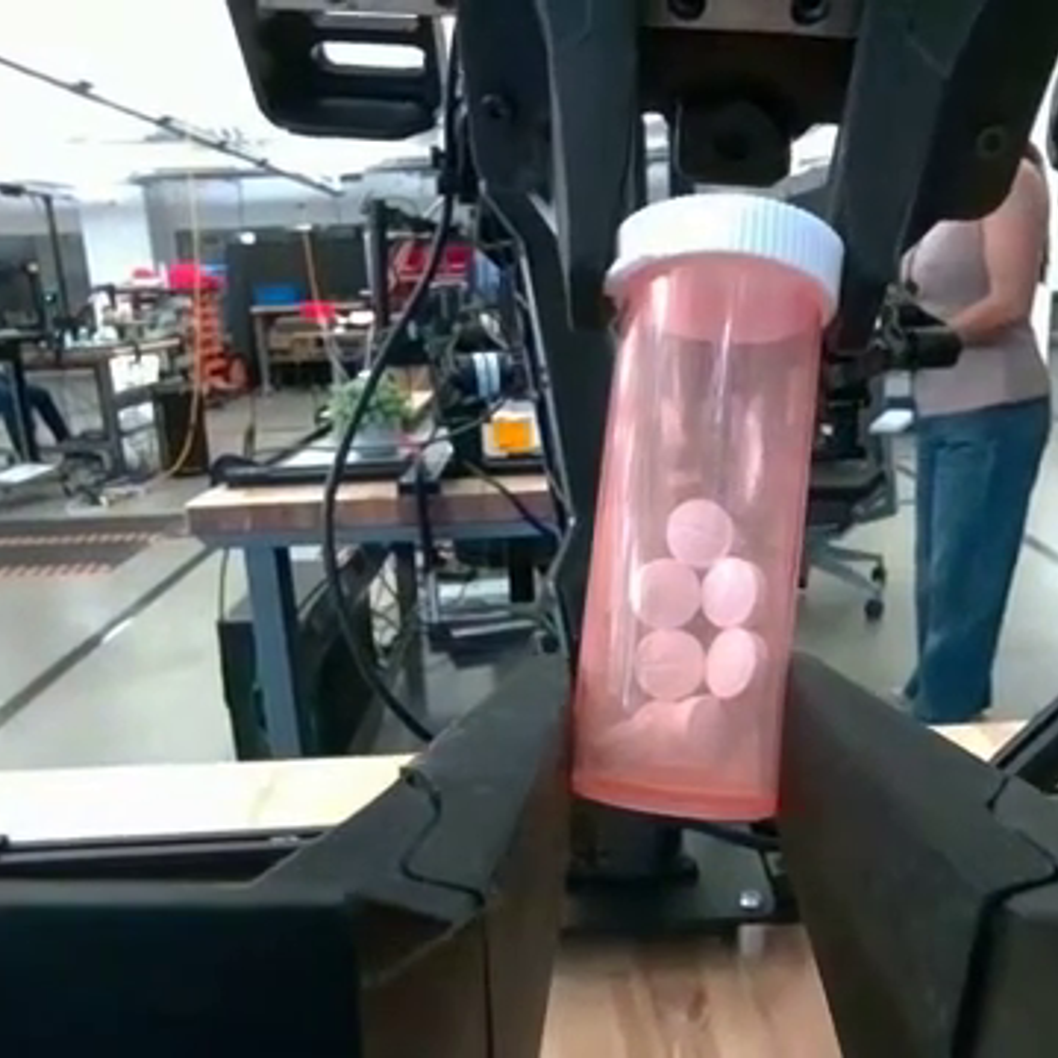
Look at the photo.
**Question:** How wide is the pink bottle at (x=727, y=268) where the fingers would close on it?
**Answer:** around 1 inch

**Question:** How long is the pink bottle at (x=727, y=268), measured along its longest visible side?
**Answer:** around 3 inches

**Question:** Depth reading at the pink bottle at (x=727, y=268)?
**Answer:** around 4 inches

